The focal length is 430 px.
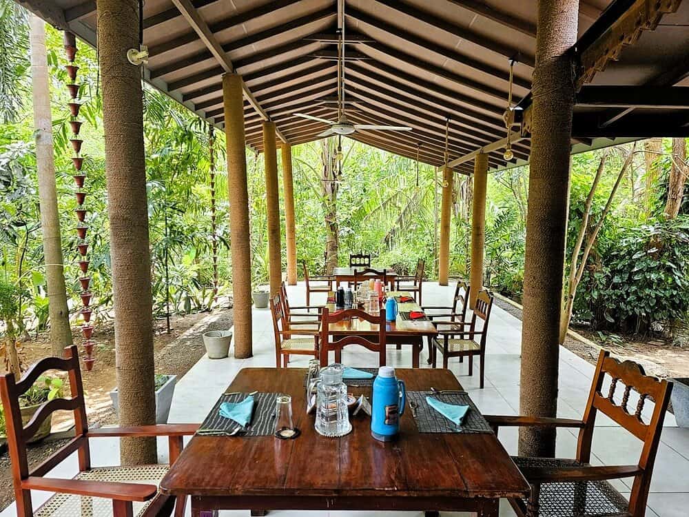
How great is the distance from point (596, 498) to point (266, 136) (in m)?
6.86

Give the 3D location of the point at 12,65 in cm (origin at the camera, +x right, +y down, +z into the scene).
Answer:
(-361, -209, 473)

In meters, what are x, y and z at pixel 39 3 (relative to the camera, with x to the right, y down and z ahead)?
(-1.94, -1.63, 2.77)

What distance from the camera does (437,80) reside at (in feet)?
18.0

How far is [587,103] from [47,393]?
461cm

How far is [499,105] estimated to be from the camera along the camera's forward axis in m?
5.45

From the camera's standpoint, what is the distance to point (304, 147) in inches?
598

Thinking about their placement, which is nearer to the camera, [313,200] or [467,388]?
[467,388]

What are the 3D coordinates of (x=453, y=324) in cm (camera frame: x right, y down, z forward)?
(113, 68, 450)

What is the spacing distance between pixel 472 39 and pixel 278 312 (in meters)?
3.07

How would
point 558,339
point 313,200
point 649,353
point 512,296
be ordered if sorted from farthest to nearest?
point 313,200, point 512,296, point 649,353, point 558,339

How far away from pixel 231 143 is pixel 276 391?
3.36 m

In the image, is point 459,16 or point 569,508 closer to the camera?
point 569,508

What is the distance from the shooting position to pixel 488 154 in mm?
7777

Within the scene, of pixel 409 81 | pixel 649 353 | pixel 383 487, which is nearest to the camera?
pixel 383 487

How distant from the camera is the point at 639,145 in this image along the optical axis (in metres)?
9.56

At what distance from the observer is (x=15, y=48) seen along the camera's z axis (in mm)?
4691

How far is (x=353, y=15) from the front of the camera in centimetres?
467

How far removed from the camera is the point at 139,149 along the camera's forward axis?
221cm

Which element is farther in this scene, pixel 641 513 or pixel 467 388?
pixel 467 388

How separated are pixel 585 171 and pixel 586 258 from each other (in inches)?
196

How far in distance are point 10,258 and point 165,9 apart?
11.3ft

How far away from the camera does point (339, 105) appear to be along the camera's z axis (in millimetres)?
6797
